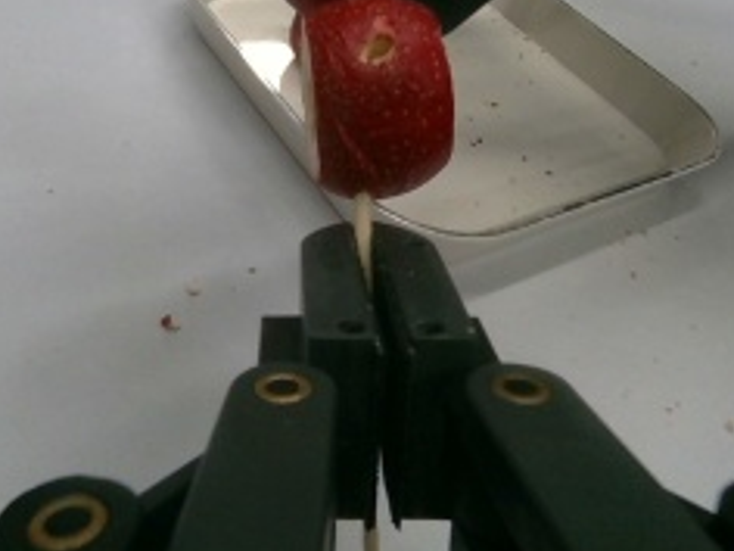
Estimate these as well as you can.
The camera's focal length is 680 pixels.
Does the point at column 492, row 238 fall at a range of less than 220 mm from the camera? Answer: Yes.
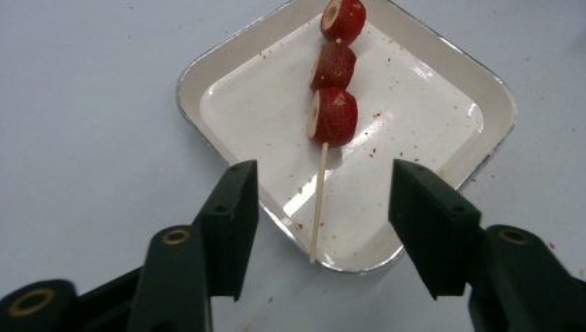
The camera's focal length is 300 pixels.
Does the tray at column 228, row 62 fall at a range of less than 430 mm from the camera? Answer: Yes.
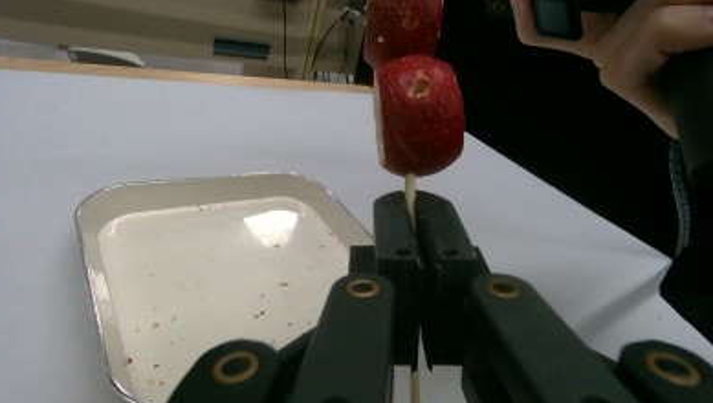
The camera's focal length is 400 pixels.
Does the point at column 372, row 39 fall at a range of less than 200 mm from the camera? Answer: Yes.
